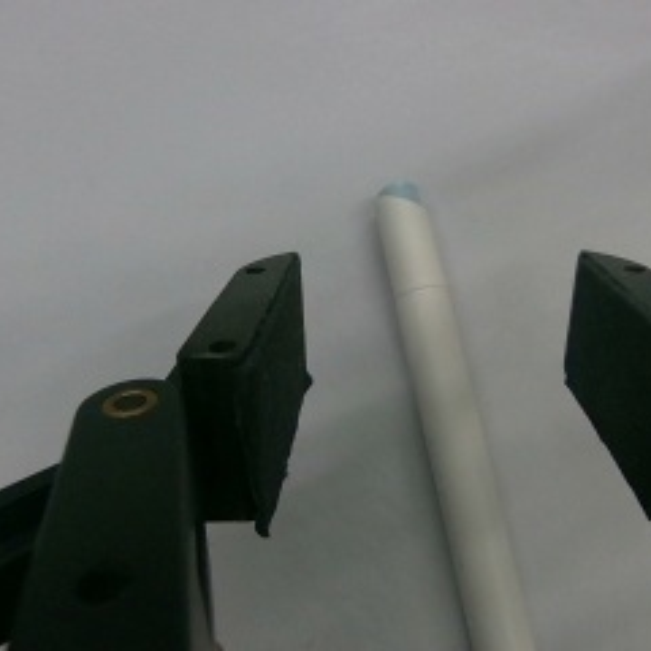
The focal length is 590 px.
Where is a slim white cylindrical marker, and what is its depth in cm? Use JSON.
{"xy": [438, 394], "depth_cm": 13.1}
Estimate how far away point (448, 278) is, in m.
0.15
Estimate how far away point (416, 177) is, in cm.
15.8
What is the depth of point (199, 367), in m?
0.07
